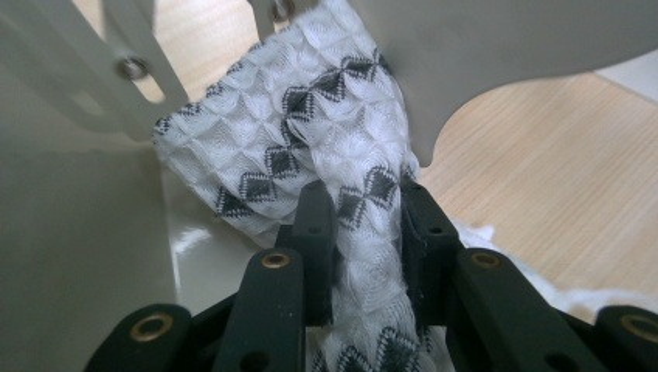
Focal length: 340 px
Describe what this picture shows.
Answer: A black gripper holds a textured white cloth with dark diamond patterns next to a smooth grey object, above a light wood-grain surface.
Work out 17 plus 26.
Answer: 43
Along the viewing direction, how far away is the point at x=633, y=75?
Answer: 16.9 cm
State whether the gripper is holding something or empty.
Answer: Holding something
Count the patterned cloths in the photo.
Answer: There is one patterned cloth.
